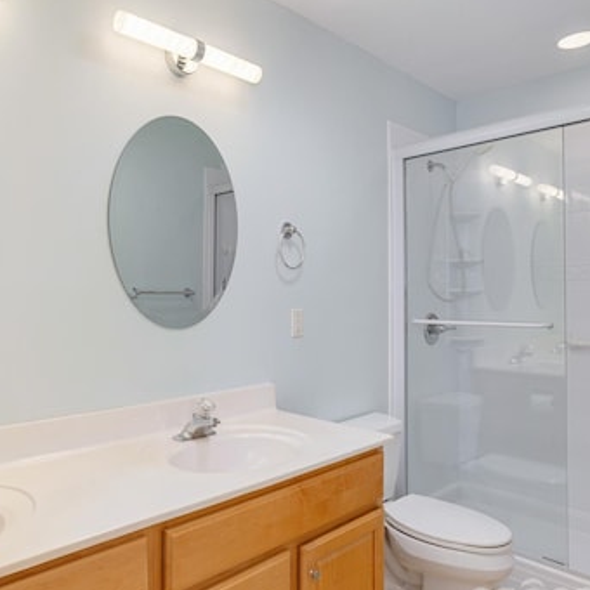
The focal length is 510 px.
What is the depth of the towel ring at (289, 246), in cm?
204.4
